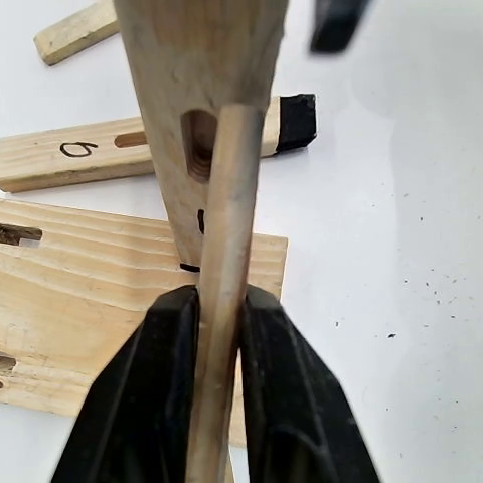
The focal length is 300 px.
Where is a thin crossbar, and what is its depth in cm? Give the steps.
Pixel: (225, 201)
Endpoints: (198, 292), (243, 297)
Size in the image = sqrt((243 - 198)**2 + (297 - 292)**2) = 45 px
Actual size ~ 1.2 cm
Distance = focal length * actual size / size in the image = 300 * 1.2 / 45 = 8.0 cm
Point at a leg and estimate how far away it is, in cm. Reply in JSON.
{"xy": [181, 60], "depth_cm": 7.0}
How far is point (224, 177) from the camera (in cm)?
8.1
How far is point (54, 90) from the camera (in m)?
0.235
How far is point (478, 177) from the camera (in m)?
0.218
